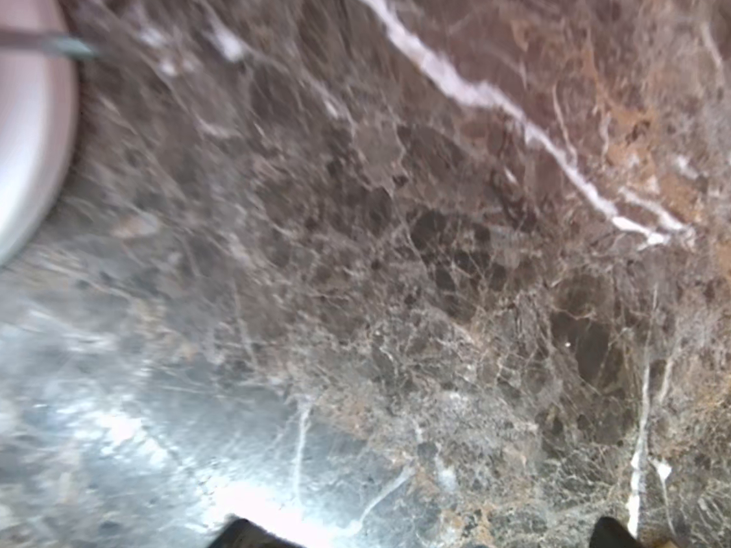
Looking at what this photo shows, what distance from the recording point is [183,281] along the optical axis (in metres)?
0.139

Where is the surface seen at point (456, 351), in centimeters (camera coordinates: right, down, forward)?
(3.3, 2.6, 15.3)

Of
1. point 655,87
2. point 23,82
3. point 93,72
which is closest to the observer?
point 23,82

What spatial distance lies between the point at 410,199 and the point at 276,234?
0.144 feet

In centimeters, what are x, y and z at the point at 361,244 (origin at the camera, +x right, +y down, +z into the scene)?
(0.0, -0.9, 14.4)

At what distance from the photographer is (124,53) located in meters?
0.131

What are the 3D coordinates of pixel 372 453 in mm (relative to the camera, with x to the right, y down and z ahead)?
(3, 60, 154)

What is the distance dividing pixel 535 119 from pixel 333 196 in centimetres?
7.4

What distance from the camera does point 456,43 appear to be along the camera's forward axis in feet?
0.462

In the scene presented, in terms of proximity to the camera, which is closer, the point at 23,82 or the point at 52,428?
the point at 23,82

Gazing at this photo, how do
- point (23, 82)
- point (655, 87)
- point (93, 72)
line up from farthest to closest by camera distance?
point (655, 87) → point (93, 72) → point (23, 82)

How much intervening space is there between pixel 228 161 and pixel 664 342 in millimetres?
174

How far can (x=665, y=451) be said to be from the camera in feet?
0.562

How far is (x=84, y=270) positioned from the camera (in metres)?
0.136

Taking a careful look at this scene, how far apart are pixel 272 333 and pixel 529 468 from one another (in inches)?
4.32

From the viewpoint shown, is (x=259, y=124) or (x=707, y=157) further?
(x=707, y=157)

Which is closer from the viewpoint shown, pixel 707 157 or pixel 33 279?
pixel 33 279

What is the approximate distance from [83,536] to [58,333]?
6.1 centimetres

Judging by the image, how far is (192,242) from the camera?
0.138 metres

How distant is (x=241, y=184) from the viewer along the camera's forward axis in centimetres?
13.8

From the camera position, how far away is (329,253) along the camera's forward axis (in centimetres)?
14.4

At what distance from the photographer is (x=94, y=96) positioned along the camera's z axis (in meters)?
0.131

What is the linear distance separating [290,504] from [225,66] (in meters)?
0.131
